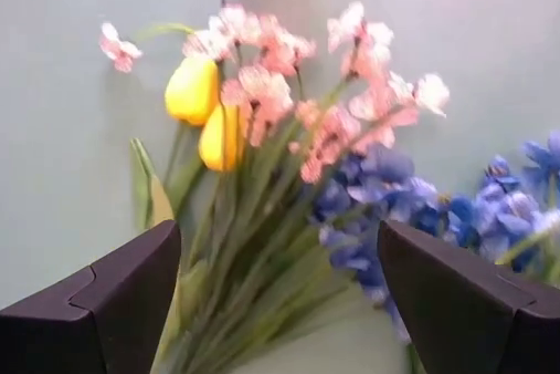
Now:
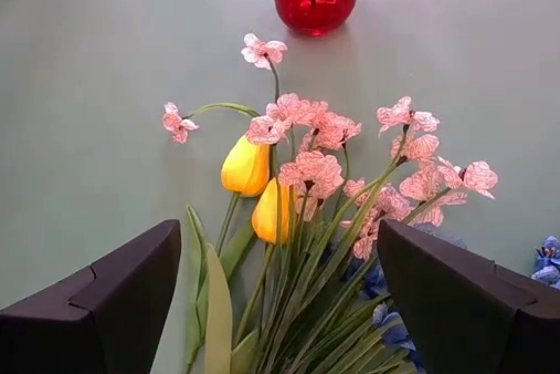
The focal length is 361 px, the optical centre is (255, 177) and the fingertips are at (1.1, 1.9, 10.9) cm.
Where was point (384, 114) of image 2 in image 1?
[335, 26]
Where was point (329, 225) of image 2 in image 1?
[276, 147]
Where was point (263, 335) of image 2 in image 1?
[211, 261]
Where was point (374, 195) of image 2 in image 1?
[324, 116]
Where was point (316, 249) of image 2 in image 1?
[263, 174]
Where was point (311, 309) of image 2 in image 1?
[259, 235]
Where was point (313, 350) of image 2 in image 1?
[261, 273]
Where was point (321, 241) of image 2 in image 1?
[268, 165]
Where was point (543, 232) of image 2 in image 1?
[491, 151]
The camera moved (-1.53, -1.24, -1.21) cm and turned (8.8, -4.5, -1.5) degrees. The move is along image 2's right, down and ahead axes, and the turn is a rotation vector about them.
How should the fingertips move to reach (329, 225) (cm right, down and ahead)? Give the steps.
Match in image 1: (276, 147)
Lens distortion: small
With the camera's turn undone = (276, 147) rotated by (-8.8, 4.5, 1.5) degrees = (305, 204)
Shift in x = 305 − 329 = -24 px
Pixels from centre = 305 − 255 = 50 px
Depth = (focal length × move right − pixels from centre × move ahead) ÷ shift = (361 × (-1.53) − 50 × (-1.21)) ÷ (-24) = (-552.33 − (-60.5)) ÷ (-24) = -491.83 ÷ (-24) = 20.5 cm
Right of the camera = (x − centre x) × depth ÷ focal length = (329 − 255) × 20.5 ÷ 361 = 4.2 cm
Down from the camera = (y − centre y) × depth ÷ focal length = (225 − 177) × 20.5 ÷ 361 = 2.7 cm
From the fingertips = (right, down, depth) − fingertips = (4.2, 2.7, 20.5) − (1.1, 1.9, 10.9) = (3.1, 0.8, 9.6) cm
Between the fingers? no
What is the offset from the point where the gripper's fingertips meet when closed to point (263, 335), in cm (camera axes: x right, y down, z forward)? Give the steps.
Match in image 1: (211, 261)
Lens distortion: small
With the camera's turn undone = (211, 261) rotated by (-8.8, 4.5, 1.5) degrees = (235, 320)
Shift in x = 235 − 263 = -28 px
Pixels from centre = 235 − 255 = -20 px
Depth = (focal length × move right − pixels from centre × move ahead) ÷ shift = (361 × (-1.53) − (-20) × (-1.21)) ÷ (-28) = (-552.33 − 24.2) ÷ (-28) = -576.53 ÷ (-28) = 20.6 cm
Right of the camera = (x − centre x) × depth ÷ focal length = (263 − 255) × 20.6 ÷ 361 = 0.5 cm
Down from the camera = (y − centre y) × depth ÷ focal length = (335 − 177) × 20.6 ÷ 361 = 9.0 cm
From the fingertips = (right, down, depth) − fingertips = (0.5, 9.0, 20.6) − (1.1, 1.9, 10.9) = (-0.6, 7.1, 9.7) cm
Between the fingers? no
